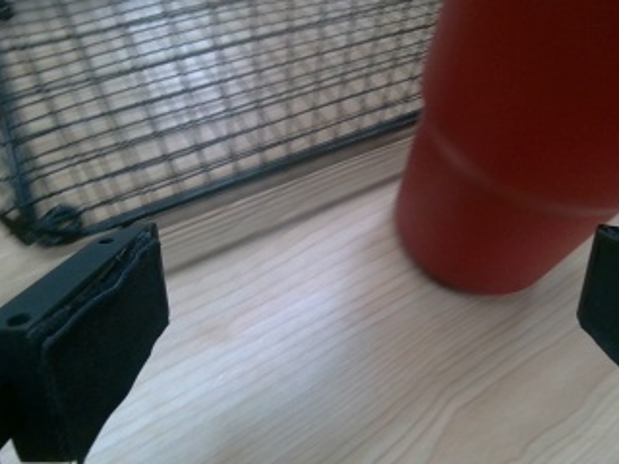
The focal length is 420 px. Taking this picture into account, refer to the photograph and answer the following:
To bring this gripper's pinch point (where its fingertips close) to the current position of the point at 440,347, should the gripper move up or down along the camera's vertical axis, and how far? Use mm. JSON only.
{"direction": "down", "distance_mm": 42}

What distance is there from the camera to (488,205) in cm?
12.4

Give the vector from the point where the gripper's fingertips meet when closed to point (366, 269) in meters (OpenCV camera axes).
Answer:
(0.009, 0.014, 0.065)

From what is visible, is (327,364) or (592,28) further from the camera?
(327,364)

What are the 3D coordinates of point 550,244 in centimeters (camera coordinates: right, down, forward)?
(7.8, 0.4, 13.2)

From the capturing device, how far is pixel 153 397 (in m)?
0.146

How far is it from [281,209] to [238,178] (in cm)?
2.4

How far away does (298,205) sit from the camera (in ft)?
0.630

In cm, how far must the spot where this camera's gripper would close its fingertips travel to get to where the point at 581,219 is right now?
6.5

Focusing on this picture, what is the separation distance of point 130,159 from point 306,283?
10.4 cm

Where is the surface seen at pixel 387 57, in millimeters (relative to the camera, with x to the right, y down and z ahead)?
(49, -109, 259)

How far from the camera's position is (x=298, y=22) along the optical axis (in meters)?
0.275

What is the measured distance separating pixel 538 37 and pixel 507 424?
0.410 feet

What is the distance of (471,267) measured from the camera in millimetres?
151

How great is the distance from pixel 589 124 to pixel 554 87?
1.2 cm

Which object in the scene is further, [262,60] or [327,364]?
[262,60]

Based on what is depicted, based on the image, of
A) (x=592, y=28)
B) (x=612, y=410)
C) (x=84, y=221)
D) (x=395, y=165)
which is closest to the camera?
(x=592, y=28)

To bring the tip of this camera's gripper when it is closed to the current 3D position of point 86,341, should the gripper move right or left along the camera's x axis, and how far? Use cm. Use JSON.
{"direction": "left", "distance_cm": 4.8}

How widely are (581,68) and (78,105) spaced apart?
0.718 feet

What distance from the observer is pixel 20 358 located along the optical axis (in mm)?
56

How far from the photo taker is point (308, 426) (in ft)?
0.466

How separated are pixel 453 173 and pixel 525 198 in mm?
22

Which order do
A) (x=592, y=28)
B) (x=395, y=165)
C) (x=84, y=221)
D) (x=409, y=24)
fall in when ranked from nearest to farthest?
1. (x=592, y=28)
2. (x=84, y=221)
3. (x=395, y=165)
4. (x=409, y=24)

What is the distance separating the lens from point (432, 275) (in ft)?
0.573

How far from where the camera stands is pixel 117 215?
0.176 metres

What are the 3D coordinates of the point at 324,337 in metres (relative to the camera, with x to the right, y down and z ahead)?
(0.006, 0.040, 0.159)
